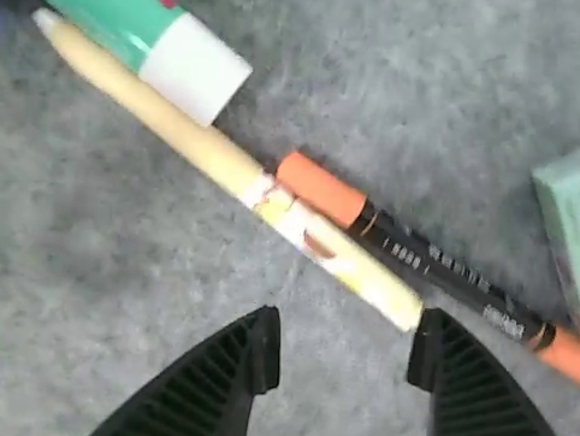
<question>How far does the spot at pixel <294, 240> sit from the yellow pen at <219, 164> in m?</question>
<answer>around 0.031 metres</answer>
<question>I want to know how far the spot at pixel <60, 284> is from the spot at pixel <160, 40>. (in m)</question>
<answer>around 0.085 metres</answer>
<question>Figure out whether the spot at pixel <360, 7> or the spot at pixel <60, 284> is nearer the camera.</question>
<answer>the spot at pixel <360, 7></answer>
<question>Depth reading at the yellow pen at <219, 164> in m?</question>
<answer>around 0.158 metres</answer>
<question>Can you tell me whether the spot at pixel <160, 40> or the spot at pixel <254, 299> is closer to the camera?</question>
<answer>the spot at pixel <160, 40></answer>
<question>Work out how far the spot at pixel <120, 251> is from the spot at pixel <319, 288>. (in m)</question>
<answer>around 0.064 metres</answer>
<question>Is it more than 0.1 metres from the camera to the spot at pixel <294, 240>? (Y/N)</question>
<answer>Y</answer>
